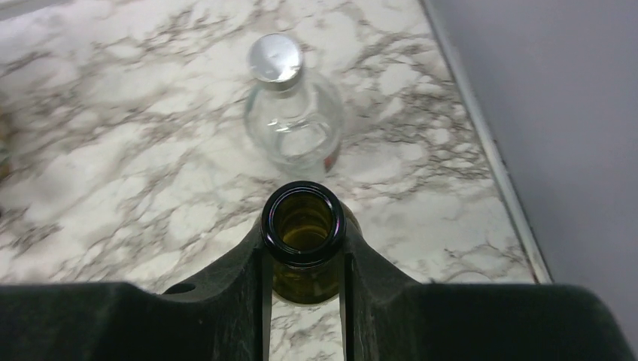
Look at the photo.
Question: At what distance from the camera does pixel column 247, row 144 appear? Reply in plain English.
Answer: Somewhere near 17.0 in.

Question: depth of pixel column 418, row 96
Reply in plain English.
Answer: Looks like 17.1 in.

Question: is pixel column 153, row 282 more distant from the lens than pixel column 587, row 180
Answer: yep

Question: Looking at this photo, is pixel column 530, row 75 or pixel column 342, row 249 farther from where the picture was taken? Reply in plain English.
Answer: The farther one is pixel column 530, row 75.

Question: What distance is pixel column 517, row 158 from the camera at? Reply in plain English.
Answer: Pixel column 517, row 158 sits about 16.2 in away.

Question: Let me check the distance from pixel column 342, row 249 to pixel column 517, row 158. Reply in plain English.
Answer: The distance is about 15.3 in.

